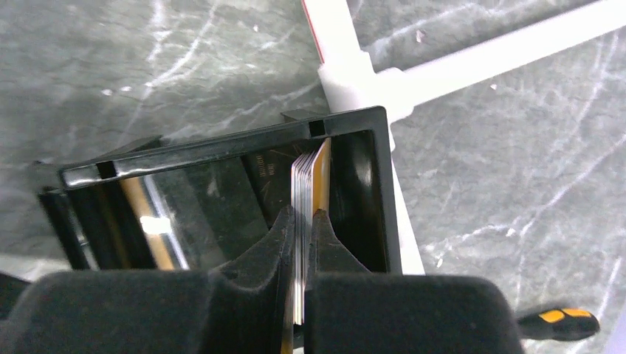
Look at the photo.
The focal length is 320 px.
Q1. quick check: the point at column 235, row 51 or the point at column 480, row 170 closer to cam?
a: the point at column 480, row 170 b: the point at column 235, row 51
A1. b: the point at column 235, row 51

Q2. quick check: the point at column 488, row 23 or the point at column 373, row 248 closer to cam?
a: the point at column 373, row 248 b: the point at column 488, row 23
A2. a: the point at column 373, row 248

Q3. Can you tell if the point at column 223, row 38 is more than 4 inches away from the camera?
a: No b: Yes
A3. b: Yes

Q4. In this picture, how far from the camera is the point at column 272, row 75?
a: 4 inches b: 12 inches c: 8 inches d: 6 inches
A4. c: 8 inches

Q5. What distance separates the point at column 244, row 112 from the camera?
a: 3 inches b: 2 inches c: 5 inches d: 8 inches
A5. d: 8 inches

